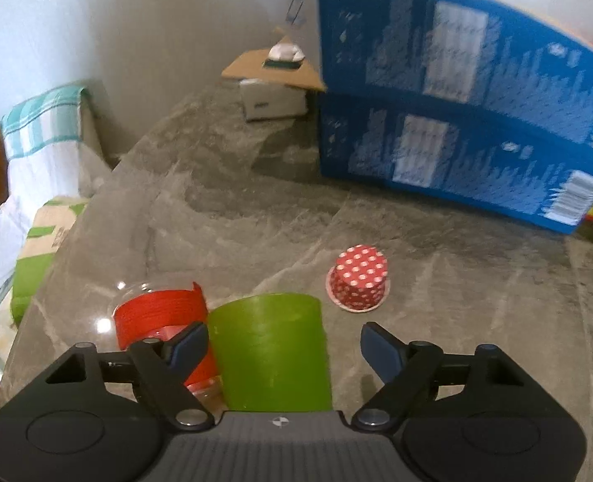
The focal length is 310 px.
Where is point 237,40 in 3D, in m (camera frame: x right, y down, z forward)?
(-0.095, -0.340, 0.438)

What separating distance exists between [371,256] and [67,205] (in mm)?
535

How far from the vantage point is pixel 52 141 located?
528 millimetres

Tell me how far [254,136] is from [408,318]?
0.925ft

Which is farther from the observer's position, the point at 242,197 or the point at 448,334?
the point at 242,197

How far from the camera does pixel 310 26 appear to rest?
187 millimetres

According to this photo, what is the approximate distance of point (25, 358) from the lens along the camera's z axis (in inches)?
8.19

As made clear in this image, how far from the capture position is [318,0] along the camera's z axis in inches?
6.55

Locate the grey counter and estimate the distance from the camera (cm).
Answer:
[433, 266], 24.9 cm

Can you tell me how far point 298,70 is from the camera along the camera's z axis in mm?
249

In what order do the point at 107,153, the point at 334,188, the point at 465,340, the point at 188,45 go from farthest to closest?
1. the point at 107,153
2. the point at 188,45
3. the point at 334,188
4. the point at 465,340

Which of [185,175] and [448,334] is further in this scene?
[185,175]

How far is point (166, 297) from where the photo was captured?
171 mm

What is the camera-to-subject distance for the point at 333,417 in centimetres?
5.6

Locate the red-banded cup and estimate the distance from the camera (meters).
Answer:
(155, 320), 0.164 meters

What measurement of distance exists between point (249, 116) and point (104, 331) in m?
0.32

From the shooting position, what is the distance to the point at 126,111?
59.8cm

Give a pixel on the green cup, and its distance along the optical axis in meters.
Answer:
(271, 349), 0.151 meters

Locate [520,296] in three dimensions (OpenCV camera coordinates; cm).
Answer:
(20.2, 4.7, 22.3)

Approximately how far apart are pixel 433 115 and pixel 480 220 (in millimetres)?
123
